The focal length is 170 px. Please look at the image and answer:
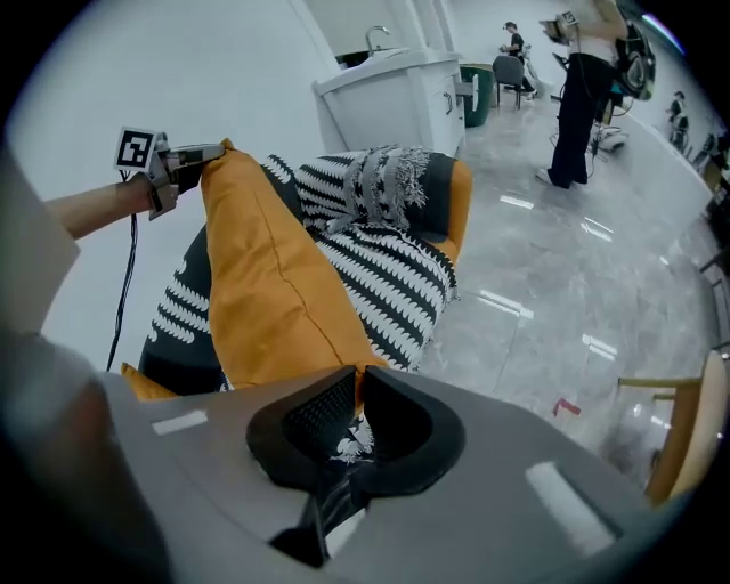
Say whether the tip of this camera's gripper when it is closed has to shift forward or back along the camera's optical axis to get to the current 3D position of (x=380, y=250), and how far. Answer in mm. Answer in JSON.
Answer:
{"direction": "forward", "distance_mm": 311}

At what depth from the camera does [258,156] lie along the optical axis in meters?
0.499

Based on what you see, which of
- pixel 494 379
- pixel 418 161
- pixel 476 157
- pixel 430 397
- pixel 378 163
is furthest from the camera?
pixel 476 157

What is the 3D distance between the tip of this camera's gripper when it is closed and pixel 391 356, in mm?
248

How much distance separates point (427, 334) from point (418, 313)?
2.28 inches

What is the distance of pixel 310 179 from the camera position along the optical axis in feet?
1.677

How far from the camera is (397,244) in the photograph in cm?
40.1

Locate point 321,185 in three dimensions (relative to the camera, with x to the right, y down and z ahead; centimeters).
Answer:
(-13.8, -32.4, 49.4)

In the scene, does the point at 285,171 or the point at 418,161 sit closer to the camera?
the point at 418,161

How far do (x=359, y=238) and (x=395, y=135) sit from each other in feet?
1.980

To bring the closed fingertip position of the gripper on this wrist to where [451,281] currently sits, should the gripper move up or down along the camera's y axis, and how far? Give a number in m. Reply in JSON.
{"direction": "up", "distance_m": 0.069}

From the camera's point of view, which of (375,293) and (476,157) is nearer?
(375,293)

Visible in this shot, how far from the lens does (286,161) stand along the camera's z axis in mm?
532

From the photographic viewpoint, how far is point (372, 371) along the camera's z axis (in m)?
0.099

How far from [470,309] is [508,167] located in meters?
1.223

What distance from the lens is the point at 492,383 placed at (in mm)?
514

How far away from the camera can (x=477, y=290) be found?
680mm

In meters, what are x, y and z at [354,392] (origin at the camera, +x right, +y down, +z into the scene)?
(-0.007, 0.069, 0.102)

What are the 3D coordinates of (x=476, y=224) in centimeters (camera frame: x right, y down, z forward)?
(60.6, -34.4, 81.3)

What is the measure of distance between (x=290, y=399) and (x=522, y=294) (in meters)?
0.900

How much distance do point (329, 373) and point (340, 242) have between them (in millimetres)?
421

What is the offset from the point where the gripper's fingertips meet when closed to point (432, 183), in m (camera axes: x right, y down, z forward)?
(0.154, -0.277, 0.218)

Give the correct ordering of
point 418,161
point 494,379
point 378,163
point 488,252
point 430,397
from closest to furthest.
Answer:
point 430,397, point 418,161, point 378,163, point 494,379, point 488,252

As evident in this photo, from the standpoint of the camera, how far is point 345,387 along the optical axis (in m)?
0.095

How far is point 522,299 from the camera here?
0.592m

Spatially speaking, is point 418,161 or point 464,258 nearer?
point 418,161

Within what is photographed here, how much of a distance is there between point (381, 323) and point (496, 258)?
2.376 ft
